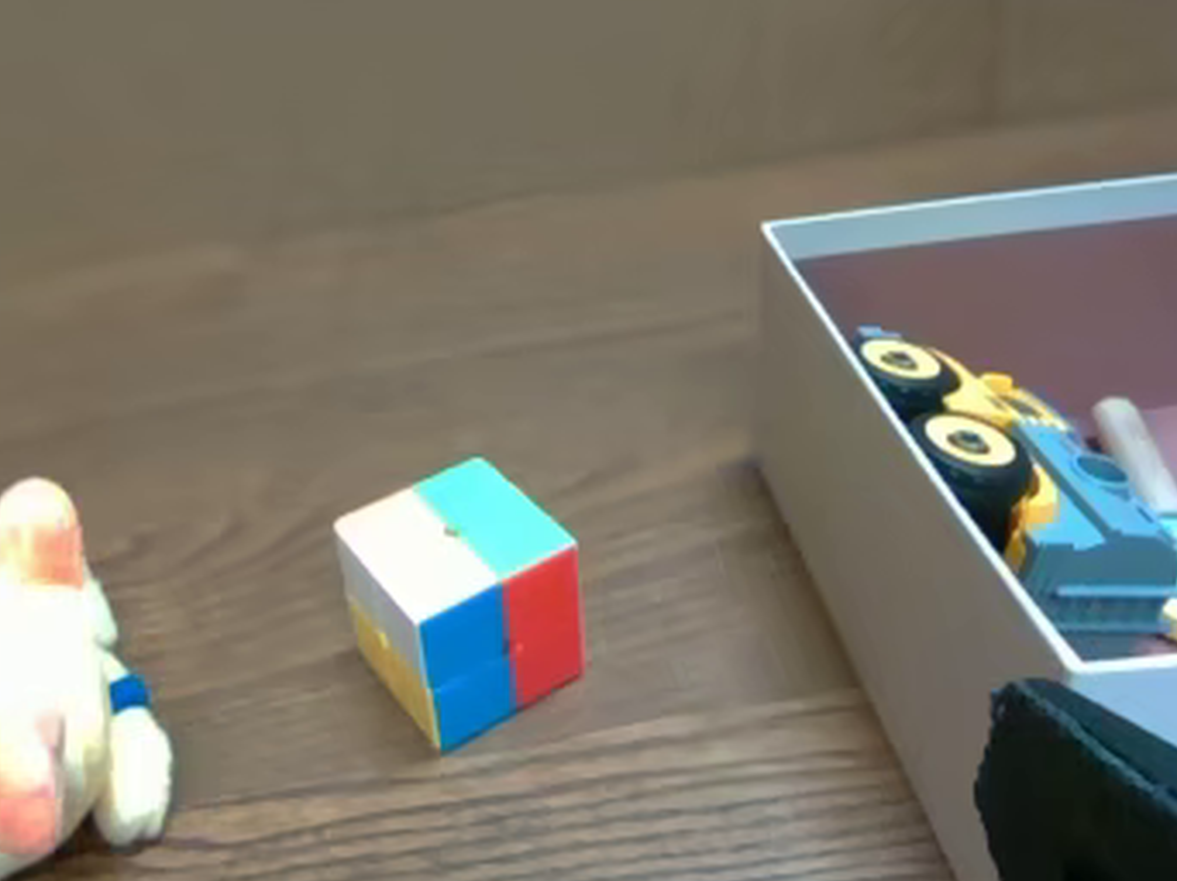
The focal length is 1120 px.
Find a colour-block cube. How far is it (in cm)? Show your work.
Location: (459, 559)
Opposite edges: (414, 489), (522, 705)
Size in pixels = √((522 - 414)² + (705 - 489)²) = 241 px
Physical size ≈ 6.5 cm
Distance from the camera = focal length × physical size / size in pixels = 1120 × 6.5 / 241 = 30.2 cm
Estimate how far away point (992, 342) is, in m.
0.378
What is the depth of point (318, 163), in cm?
59.6
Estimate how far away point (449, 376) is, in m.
0.462
